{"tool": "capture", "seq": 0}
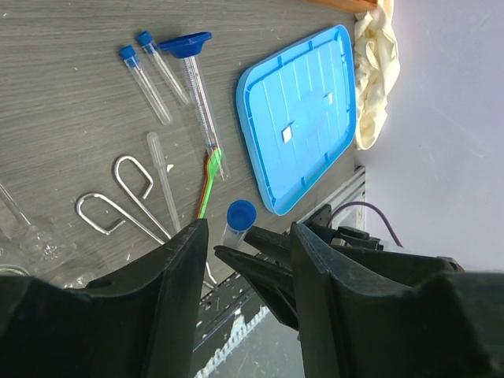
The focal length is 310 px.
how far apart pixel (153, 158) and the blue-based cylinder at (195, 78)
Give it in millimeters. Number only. 98
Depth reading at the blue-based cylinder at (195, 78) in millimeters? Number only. 335
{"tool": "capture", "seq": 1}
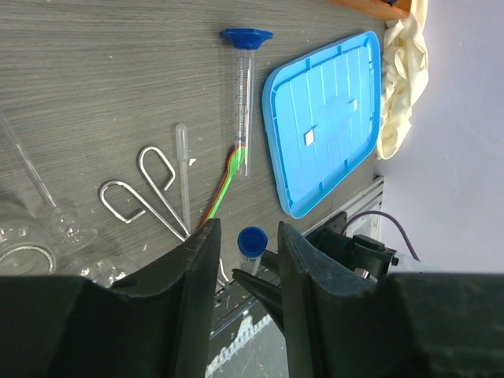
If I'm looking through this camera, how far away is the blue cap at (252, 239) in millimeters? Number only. 138
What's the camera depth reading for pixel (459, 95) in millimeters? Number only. 636
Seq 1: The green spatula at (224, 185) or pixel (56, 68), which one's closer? pixel (56, 68)
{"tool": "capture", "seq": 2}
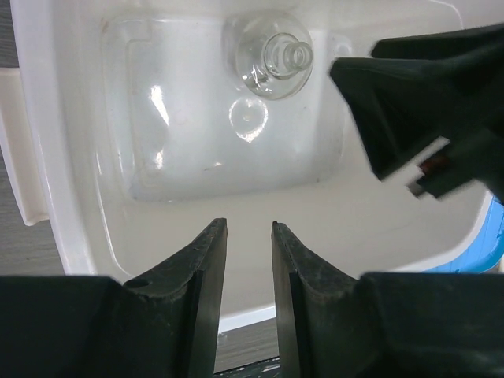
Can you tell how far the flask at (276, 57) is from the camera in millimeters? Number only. 265
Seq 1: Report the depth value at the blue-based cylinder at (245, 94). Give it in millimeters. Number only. 389
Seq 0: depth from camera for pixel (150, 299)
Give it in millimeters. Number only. 68
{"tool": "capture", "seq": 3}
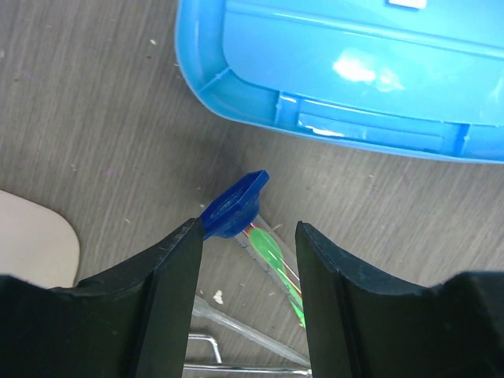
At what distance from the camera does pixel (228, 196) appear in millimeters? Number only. 169
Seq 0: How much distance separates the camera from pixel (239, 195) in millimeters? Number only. 452
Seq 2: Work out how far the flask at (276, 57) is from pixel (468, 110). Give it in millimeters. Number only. 180
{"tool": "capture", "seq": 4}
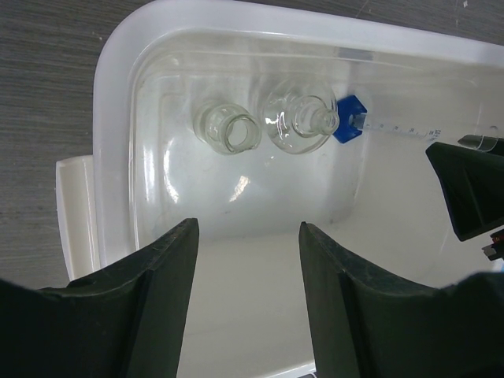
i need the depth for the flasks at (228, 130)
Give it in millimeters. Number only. 248
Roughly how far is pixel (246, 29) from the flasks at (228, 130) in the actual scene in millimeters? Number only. 116
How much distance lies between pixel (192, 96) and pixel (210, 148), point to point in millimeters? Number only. 57
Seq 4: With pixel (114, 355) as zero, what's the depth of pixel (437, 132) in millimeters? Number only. 250
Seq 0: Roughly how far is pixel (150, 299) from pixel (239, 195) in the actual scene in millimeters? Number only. 384
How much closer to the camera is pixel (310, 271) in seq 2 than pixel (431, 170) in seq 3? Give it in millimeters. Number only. 113
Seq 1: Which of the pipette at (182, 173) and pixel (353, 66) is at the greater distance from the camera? pixel (353, 66)
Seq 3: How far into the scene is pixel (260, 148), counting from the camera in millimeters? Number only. 195
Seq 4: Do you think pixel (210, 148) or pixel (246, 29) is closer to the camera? pixel (246, 29)
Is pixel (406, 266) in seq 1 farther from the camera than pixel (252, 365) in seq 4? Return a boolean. True
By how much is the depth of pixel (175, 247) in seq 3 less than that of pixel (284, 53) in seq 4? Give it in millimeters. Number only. 72
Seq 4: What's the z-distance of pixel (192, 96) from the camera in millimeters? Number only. 304
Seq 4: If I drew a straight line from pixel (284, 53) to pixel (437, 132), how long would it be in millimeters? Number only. 224
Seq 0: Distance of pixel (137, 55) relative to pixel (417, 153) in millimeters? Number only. 663
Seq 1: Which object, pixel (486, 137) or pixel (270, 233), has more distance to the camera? pixel (486, 137)
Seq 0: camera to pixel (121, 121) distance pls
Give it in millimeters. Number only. 299
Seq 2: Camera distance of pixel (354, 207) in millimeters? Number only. 360
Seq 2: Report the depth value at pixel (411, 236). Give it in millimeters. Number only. 296
